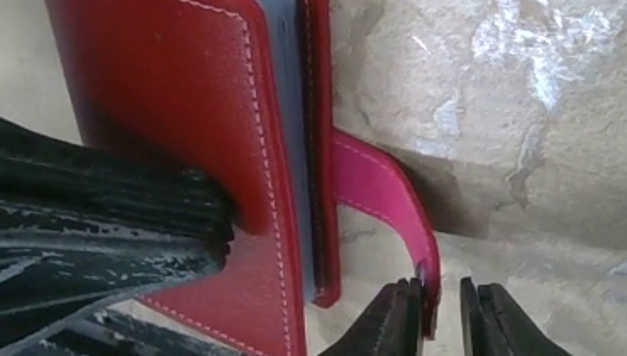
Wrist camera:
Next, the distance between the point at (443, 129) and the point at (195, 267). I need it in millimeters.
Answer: 62 mm
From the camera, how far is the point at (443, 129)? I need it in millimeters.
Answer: 161 mm
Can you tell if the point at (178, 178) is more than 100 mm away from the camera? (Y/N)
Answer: Y
